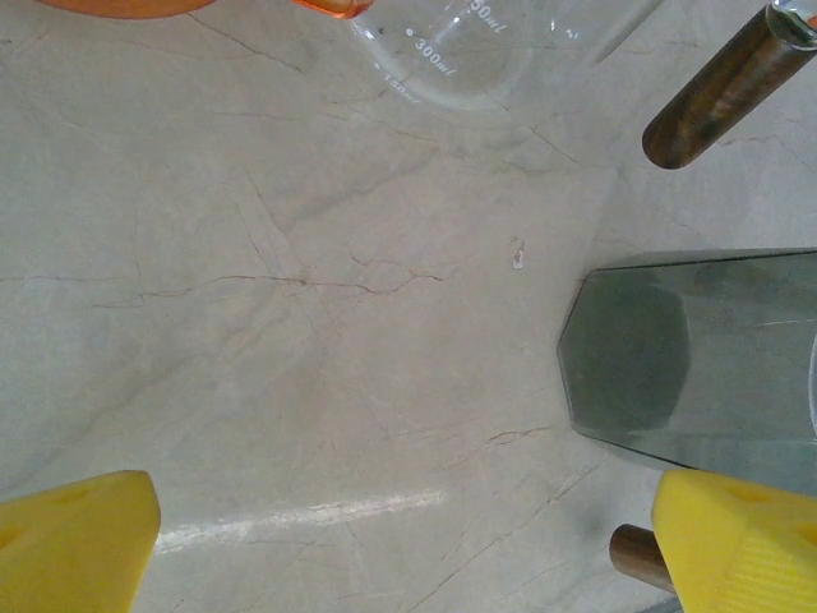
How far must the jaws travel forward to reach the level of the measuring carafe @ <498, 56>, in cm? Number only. 15.0
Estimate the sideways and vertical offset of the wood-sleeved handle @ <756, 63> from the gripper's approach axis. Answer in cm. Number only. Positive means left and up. -10.2, 7.3
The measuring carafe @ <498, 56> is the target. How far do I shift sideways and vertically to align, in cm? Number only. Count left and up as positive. -3.8, 7.5
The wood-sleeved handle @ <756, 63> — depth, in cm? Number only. 14.4
